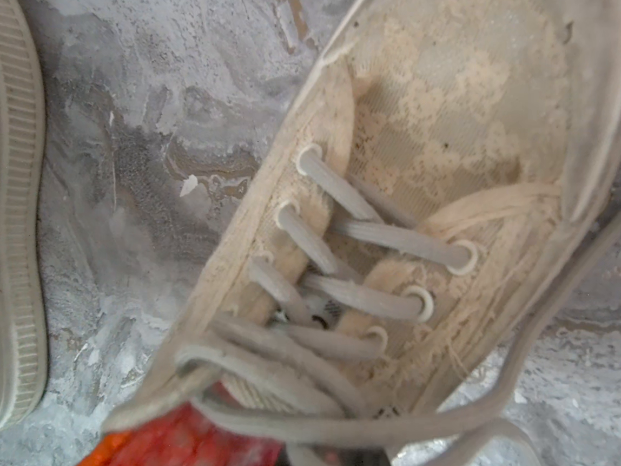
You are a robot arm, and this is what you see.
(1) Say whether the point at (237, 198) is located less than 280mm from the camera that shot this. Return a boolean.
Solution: True
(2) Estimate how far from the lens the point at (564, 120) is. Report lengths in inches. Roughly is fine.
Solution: Roughly 3in.
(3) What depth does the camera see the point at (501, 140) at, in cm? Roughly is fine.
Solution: Roughly 10cm.
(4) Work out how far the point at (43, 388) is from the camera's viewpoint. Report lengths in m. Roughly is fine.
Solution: Roughly 0.23m.
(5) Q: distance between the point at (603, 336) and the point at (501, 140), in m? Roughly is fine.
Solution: Roughly 0.08m.
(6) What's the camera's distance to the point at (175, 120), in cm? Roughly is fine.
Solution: Roughly 19cm.
